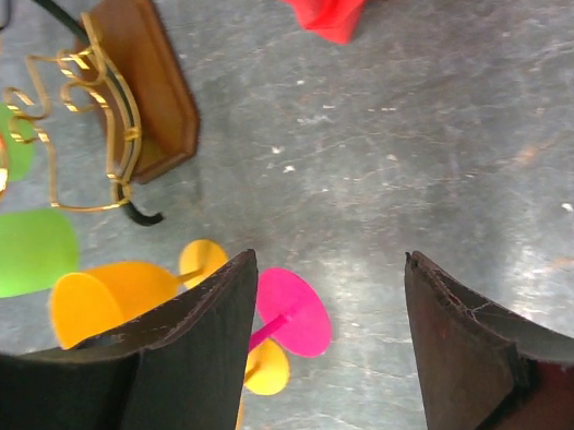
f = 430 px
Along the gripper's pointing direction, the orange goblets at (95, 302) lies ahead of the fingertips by 11.0 cm.
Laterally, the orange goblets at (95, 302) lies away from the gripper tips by 22.5 cm to the left.
